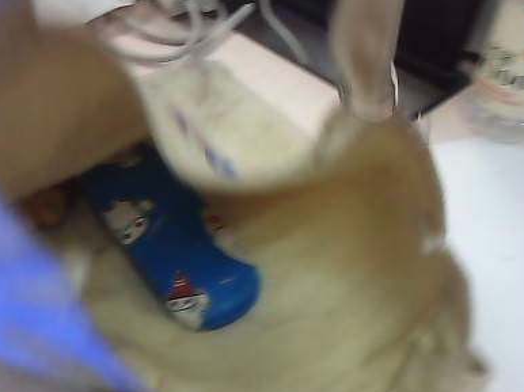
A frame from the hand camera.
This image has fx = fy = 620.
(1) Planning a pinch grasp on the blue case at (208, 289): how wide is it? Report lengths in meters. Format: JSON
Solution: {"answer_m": 0.052}
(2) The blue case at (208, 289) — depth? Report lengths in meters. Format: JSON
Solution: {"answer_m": 0.346}
